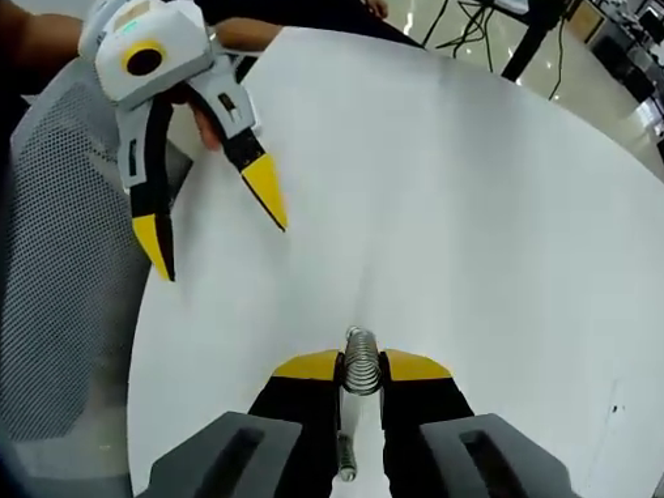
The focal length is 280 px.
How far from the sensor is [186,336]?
0.676 feet

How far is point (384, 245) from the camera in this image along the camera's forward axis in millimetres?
233

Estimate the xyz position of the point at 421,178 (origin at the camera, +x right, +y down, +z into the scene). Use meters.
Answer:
(0.087, -0.069, 0.254)

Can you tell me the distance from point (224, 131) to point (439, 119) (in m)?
0.24

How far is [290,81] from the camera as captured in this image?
11.54 inches

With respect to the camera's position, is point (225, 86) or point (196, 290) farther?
point (196, 290)

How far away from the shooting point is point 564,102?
1317mm

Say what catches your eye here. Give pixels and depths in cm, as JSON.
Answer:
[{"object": "spring", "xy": [364, 361], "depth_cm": 10.8}]

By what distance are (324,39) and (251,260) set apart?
1.101 ft

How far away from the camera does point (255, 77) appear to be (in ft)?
0.97

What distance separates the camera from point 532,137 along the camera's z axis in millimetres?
282

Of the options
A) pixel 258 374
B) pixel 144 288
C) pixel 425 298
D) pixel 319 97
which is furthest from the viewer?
pixel 319 97

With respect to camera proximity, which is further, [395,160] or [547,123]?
[547,123]

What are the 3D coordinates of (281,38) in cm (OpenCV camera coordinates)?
(-8.3, -31.5, 32.6)

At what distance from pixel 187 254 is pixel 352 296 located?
15.1cm

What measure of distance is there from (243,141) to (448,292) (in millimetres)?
198

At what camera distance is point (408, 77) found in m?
0.30

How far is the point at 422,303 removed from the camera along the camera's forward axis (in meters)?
0.22
